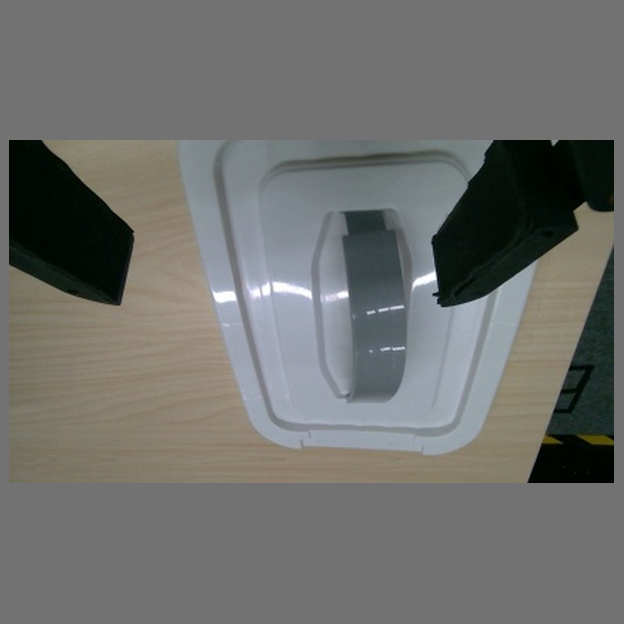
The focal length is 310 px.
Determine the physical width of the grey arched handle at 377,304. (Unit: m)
0.024m
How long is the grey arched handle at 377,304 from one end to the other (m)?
0.100m
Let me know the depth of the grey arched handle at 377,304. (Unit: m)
0.136m
